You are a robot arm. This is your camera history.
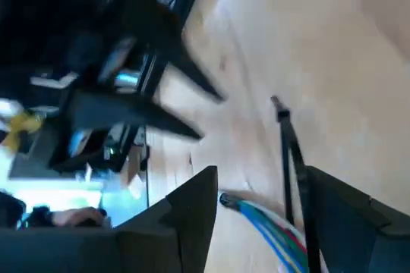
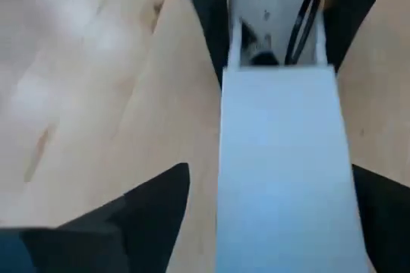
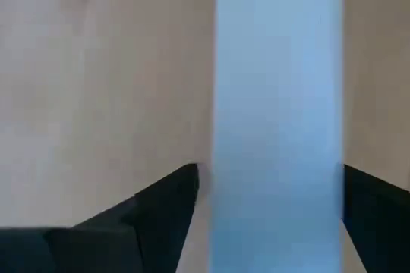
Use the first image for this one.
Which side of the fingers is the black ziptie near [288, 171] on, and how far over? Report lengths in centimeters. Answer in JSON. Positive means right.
{"right_cm": 2}

